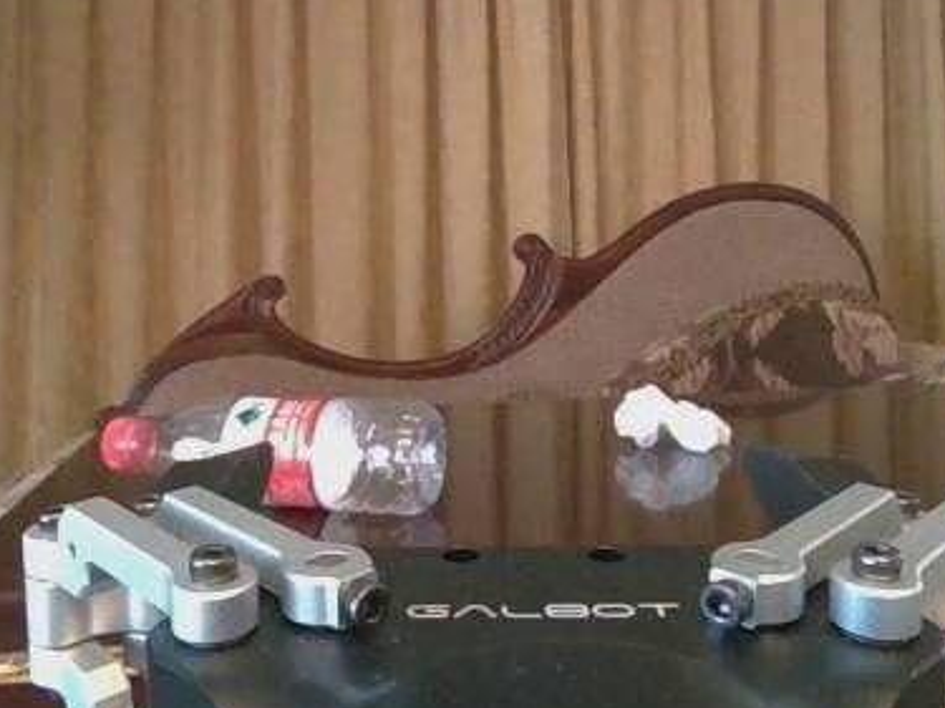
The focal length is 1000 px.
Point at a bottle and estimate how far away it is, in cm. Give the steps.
Position in the image: (346, 457)
Opposite edges: (102, 457), (444, 457)
Span in pixels = 444 - 102 = 342 px
Actual span ≈ 20.3 cm
Depth = focal length · actual span / span in pixels = 1000 · 20.3 / 342 = 59.4 cm
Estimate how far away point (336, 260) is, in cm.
260.1
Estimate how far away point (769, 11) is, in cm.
284.1
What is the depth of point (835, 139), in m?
2.854
